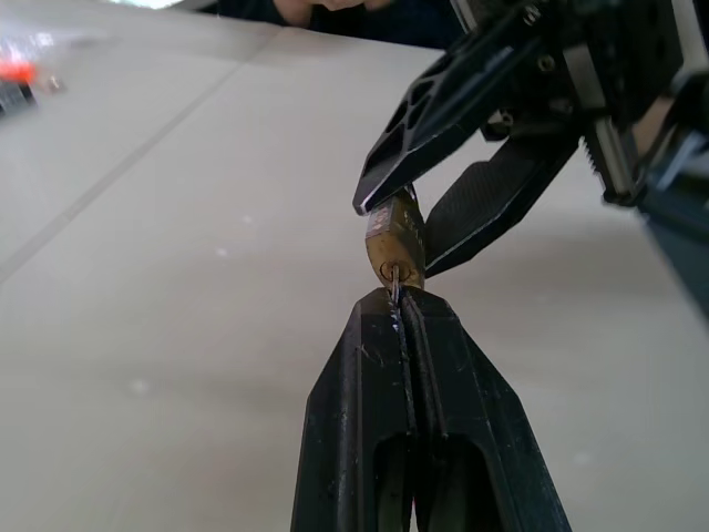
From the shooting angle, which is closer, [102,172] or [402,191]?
[402,191]

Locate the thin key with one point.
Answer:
(396, 292)

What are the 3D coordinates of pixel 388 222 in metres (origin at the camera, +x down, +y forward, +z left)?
(-0.011, 0.109, -0.008)

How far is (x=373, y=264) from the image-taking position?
0.365ft

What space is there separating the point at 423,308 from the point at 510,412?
0.023 metres

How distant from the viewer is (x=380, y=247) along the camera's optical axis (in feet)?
0.357

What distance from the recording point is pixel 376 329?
7.6 centimetres

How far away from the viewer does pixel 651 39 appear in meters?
0.119

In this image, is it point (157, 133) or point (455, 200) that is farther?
point (157, 133)

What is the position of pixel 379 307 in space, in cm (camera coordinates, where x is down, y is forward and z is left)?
(0.8, 8.6, -0.5)

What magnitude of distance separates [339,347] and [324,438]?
1.8 centimetres

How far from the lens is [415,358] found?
7.0 centimetres

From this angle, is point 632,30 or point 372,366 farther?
point 632,30

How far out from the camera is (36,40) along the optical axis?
1.584 feet

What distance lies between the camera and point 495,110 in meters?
0.115

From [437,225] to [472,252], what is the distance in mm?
15

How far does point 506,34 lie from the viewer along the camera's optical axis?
11.7cm

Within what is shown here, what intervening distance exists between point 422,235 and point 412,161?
0.022 metres
